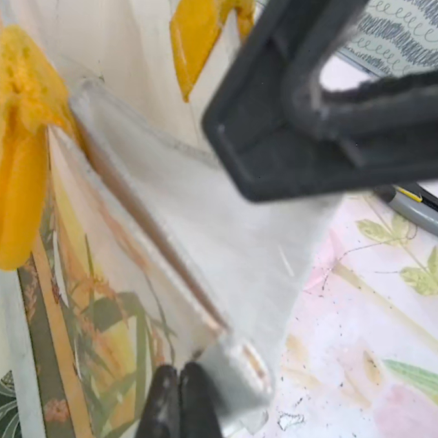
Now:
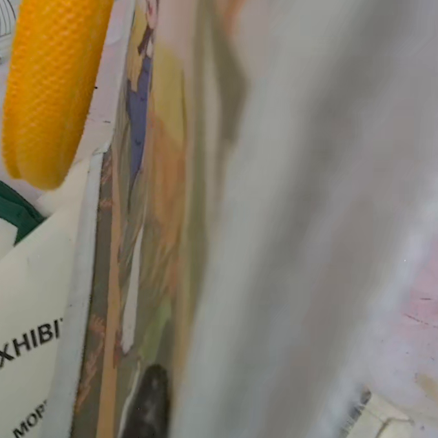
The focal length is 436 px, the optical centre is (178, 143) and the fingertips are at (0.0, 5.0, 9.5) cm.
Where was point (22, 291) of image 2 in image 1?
out of view
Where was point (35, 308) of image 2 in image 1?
out of view
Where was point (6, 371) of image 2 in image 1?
out of view
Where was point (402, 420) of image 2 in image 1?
[265, 374]
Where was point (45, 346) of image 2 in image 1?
out of view
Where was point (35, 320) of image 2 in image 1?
out of view
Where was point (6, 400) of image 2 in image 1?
out of view
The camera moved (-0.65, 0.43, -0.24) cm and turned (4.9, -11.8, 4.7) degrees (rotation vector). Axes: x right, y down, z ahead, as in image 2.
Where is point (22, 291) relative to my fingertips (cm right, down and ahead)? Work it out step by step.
Same point in image 1: out of view, so can't triangulate
Depth by eye ≈ 32.7 cm
Right of the camera ≈ -11.7 cm
Down from the camera ≈ 10.4 cm
Offset = (right, down, depth) − fingertips = (-11.7, 10.4, 32.7) − (0.0, 5.0, 9.5) = (-11.7, 5.4, 23.2) cm
Between the fingers? no
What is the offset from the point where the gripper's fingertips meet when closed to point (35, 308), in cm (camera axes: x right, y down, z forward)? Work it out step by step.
Same point in image 1: out of view, so can't triangulate
Depth by eye ≈ 32.0 cm
Right of the camera ≈ -10.5 cm
Down from the camera ≈ 11.3 cm
Offset = (right, down, depth) − fingertips = (-10.5, 11.3, 32.0) − (0.0, 5.0, 9.5) = (-10.5, 6.3, 22.5) cm
Between the fingers? no
